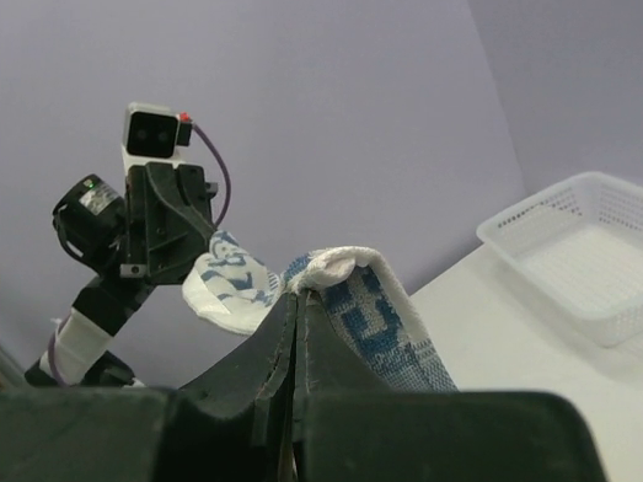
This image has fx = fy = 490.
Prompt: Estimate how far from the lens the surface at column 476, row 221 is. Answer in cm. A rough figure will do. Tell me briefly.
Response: Looks like 109 centimetres.

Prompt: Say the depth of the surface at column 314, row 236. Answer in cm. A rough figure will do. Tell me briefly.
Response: Looks like 94 centimetres.

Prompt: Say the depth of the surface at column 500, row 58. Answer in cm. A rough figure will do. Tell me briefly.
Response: Roughly 94 centimetres from the viewpoint.

